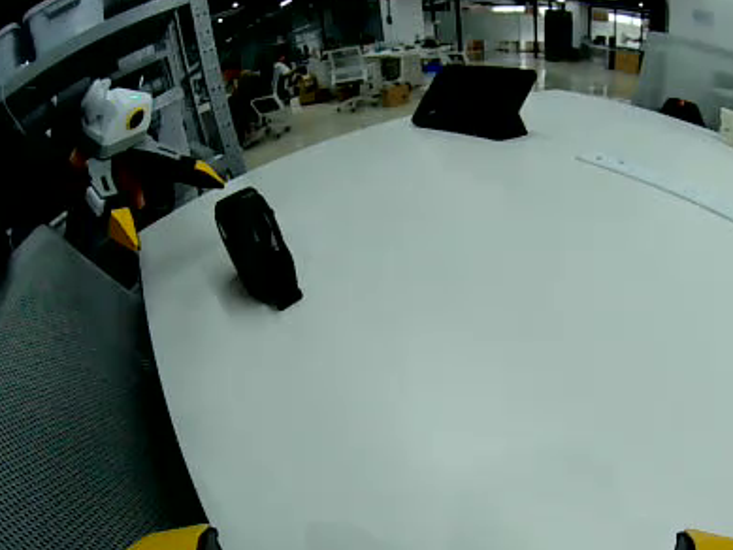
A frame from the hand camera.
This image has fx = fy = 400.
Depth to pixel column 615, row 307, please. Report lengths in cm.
25.1 cm
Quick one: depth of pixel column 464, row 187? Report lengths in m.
0.453 m
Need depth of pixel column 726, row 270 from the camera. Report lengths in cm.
26.0 cm
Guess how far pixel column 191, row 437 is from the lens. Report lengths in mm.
230 mm
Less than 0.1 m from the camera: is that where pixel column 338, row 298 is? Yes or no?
no
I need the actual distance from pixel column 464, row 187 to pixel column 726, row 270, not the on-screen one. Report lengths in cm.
30.2 cm
